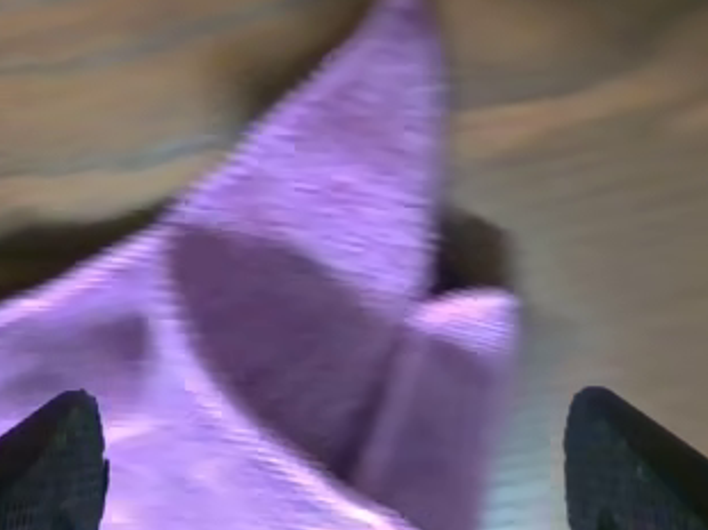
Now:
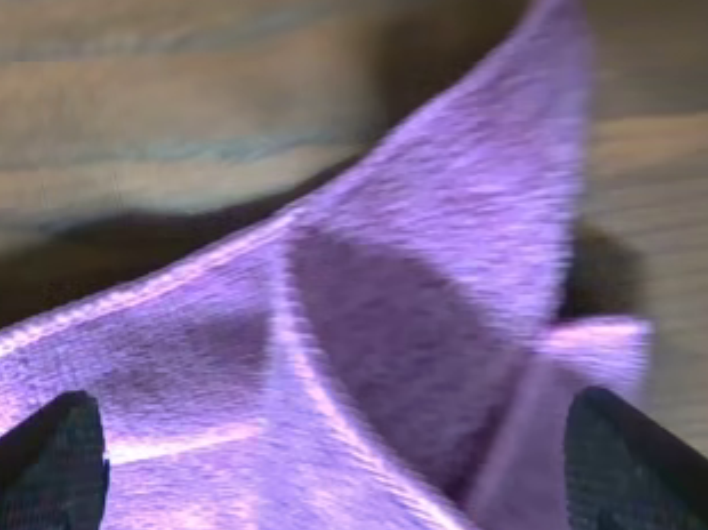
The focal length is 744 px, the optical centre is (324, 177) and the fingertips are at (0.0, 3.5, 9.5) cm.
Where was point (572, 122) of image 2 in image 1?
[422, 114]
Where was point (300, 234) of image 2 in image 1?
[179, 232]
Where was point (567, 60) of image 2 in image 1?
[415, 58]
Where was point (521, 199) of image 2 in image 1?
[382, 187]
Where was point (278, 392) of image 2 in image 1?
[167, 382]
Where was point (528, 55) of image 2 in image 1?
[378, 56]
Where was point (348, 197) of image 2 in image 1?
[221, 194]
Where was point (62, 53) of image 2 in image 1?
out of view
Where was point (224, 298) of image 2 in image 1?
[113, 297]
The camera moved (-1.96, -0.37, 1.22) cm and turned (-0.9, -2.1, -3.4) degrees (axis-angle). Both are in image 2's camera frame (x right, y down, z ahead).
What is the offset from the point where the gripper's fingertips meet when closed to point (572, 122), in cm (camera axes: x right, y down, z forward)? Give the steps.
In image 1: (422, 114)
Lens distortion: small
Without the rotation = (422, 114) rotated by (0.9, 2.1, 3.4) degrees = (454, 109)
Disparity in x = 454 - 572 = -118 px
Pixels from centre = 454 - 324 = 130 px
Depth = (focal length * move right - pixels from centre * move ahead) / disparity = (744 * (-1.96) - 130 * 1.22) / (-118) = (-1458.24 - 158.6) / (-118) = -1616.84 / (-118) = 13.7 cm
Right of the camera = (x - centre x) * depth / focal length = (572 - 324) * 13.7 / 744 = 4.6 cm
Down from the camera = (y - centre y) * depth / focal length = (122 - 177) * 13.7 / 744 = -1.0 cm
From the fingertips = (right, down, depth) - fingertips = (4.6, -1.0, 13.7) - (0.0, 3.5, 9.5) = (4.6, -4.5, 4.2) cm
Would the fingertips close on that exact spot? no
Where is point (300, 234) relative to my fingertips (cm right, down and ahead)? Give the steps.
In image 1: (179, 232)
Lens distortion: small
Without the rotation = (179, 232) rotated by (0.9, 2.1, 3.4) degrees = (205, 212)
Disparity in x = 205 - 300 = -95 px
Pixels from centre = 205 - 324 = -119 px
Depth = (focal length * move right - pixels from centre * move ahead) / disparity = (744 * (-1.96) - (-119) * 1.22) / (-95) = (-1458.24 - (-145.18)) / (-95) = -1313.06 / (-95) = 13.8 cm
Right of the camera = (x - centre x) * depth / focal length = (300 - 324) * 13.8 / 744 = -0.4 cm
Down from the camera = (y - centre y) * depth / focal length = (234 - 177) * 13.8 / 744 = 1.1 cm
From the fingertips = (right, down, depth) - fingertips = (-0.4, 1.1, 13.8) - (0.0, 3.5, 9.5) = (-0.4, -2.4, 4.3) cm
Would the fingertips close on that exact spot? no
